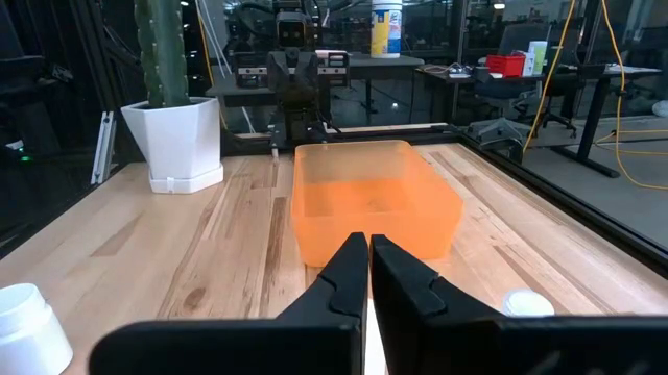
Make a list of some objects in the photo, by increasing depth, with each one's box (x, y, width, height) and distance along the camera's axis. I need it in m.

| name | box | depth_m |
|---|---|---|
| white round lid | [0, 283, 46, 53] | 0.233 |
| white round lid | [503, 289, 52, 28] | 0.235 |
| white plastic jar | [0, 283, 73, 92] | 0.239 |
| green cactus | [135, 0, 56, 108] | 0.480 |
| white plant pot | [121, 98, 102, 96] | 0.529 |
| orange plastic bin | [291, 141, 171, 126] | 0.559 |
| white plastic jar | [371, 0, 31, 58] | 1.164 |
| red plastic bin | [485, 55, 40, 22] | 2.360 |
| black office chair | [469, 23, 81, 119] | 2.362 |
| black office chair | [541, 26, 49, 113] | 2.679 |

